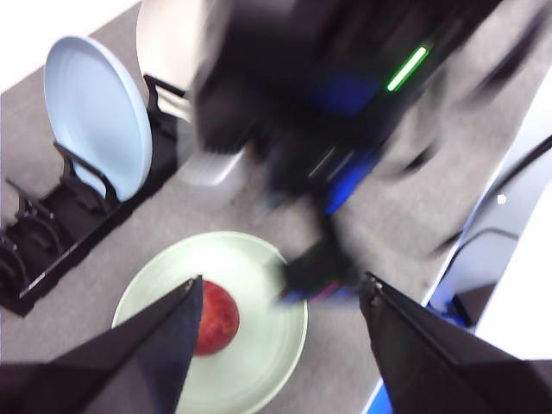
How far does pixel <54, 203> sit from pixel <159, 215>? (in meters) 0.153 m or so.
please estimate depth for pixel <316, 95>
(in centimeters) Close to 15.6 cm.
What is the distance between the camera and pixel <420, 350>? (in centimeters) It's roughly 7.9 cm from the lens.
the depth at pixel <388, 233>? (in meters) Estimated at 0.456 m.
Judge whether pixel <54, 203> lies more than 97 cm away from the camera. No.
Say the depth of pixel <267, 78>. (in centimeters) It's roughly 14.8 cm from the lens.
